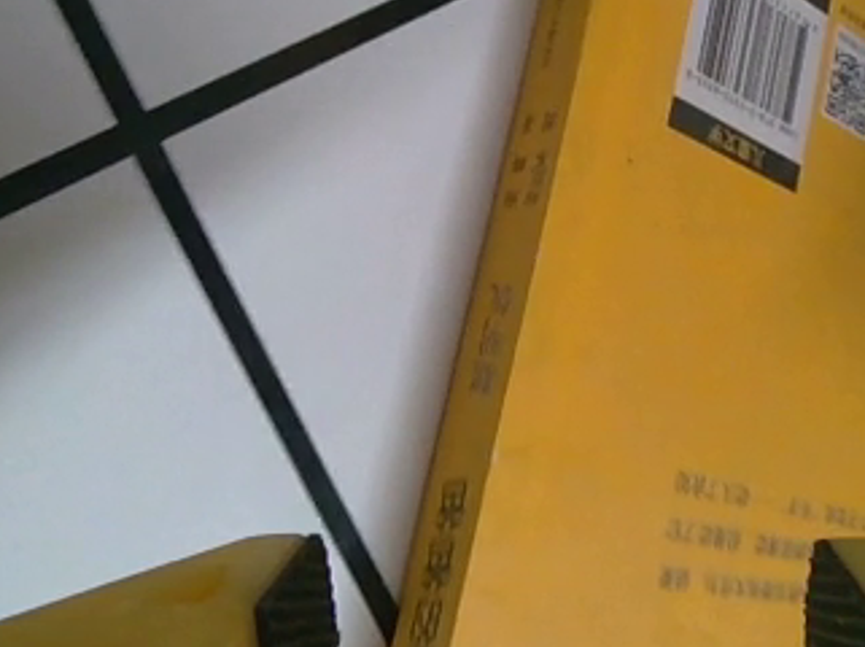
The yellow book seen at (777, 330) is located 9.7 centimeters from the end effector's fingertips.
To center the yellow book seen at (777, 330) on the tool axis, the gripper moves 3.6 centimeters to the right and 2.9 centimeters down.
